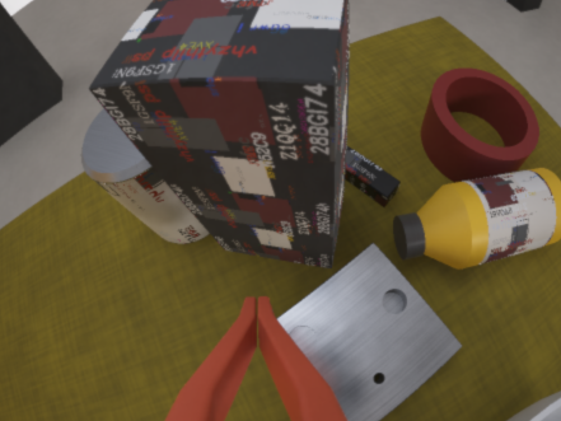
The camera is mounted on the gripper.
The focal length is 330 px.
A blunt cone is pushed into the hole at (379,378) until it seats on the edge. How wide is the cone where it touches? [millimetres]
8

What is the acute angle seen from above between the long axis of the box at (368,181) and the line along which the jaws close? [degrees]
46

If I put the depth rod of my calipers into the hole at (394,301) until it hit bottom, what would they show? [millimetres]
12

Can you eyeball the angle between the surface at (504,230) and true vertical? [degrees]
53

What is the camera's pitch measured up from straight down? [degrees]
26

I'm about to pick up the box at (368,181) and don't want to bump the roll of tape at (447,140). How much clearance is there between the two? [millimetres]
45

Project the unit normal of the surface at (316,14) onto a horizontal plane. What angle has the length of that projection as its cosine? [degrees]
90

